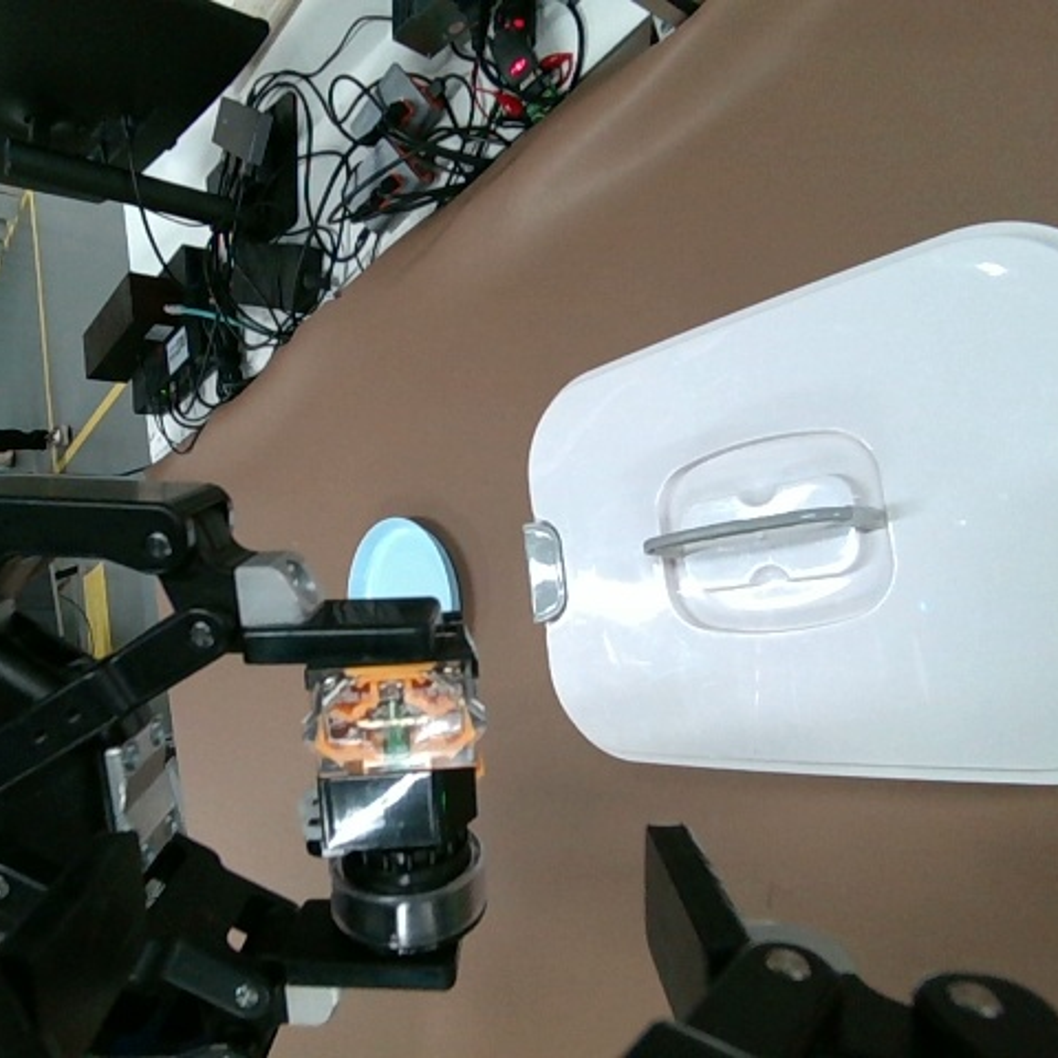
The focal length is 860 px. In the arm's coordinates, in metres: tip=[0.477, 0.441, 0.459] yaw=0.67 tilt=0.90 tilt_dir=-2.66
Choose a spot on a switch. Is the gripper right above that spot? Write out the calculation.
Switch: pixel (395, 772)
Spot straight below the gripper: (445, 829)
Offset right in the picture ≈ -0.006 m
Offset up in the picture ≈ 0.012 m
Picture right, in the arm's axes = (cos(yaw), sin(yaw)) = (cos(0.67), sin(0.67)) = (0.784, 0.621)
Picture up, in the arm's axes = (-sin(yaw), cos(yaw)) = (-0.621, 0.784)
Move = offset right · picture right + offset up · picture up = -0.006 · (0.784, 0.621) + 0.012 · (-0.621, 0.784) = (-0.012, 0.006) m
Goal = tip + move = (0.477, 0.441) + (-0.012, 0.006) = (0.465, 0.447) m
Length of the move = √((-0.012)² + 0.006²) = 0.013 m
Lined up (within 0.02 m)? 0.013 < 0.02, so yes
